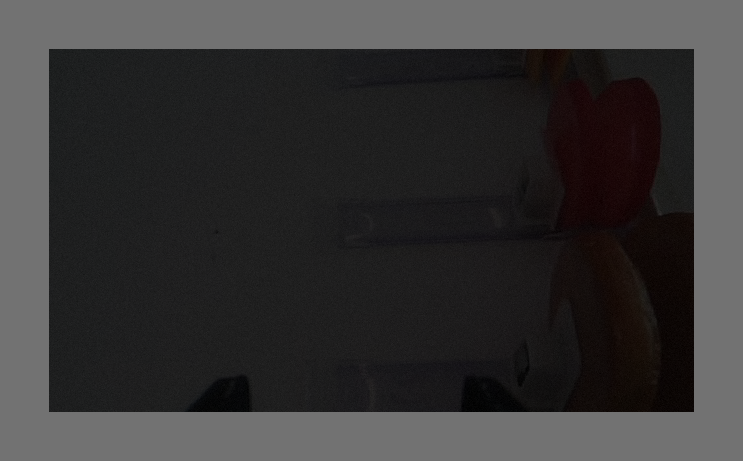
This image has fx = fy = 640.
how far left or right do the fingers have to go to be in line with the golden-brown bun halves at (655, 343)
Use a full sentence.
With respect to the gripper tips, the lateral displacement of the golden-brown bun halves at (655, 343) is 0.112 m right.
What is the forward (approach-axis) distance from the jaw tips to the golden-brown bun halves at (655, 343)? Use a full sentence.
The gripper's remaining advance to be level with the golden-brown bun halves at (655, 343) is 0.105 m.
